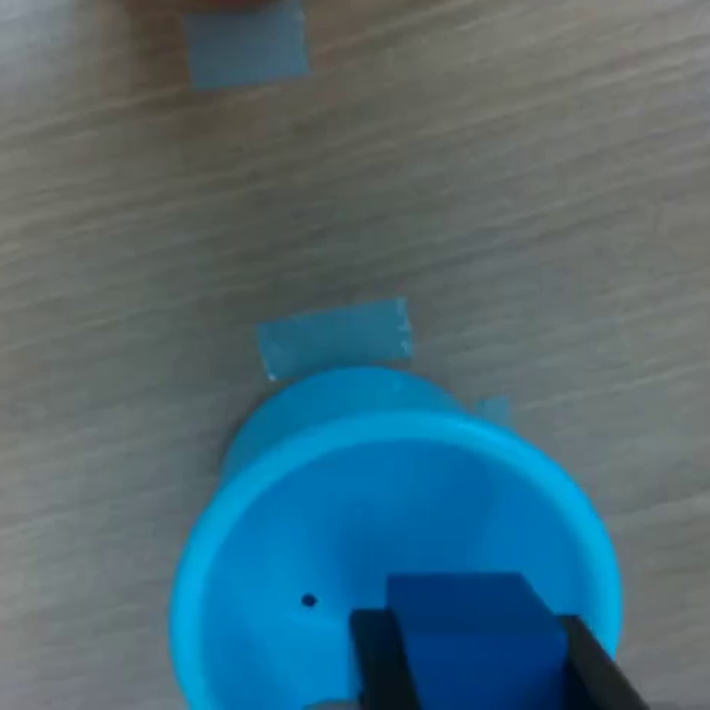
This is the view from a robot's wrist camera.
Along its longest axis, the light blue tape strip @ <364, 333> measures four centimetres.
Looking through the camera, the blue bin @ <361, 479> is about twenty-seven centimetres away.
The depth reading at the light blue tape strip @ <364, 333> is twenty-six centimetres.
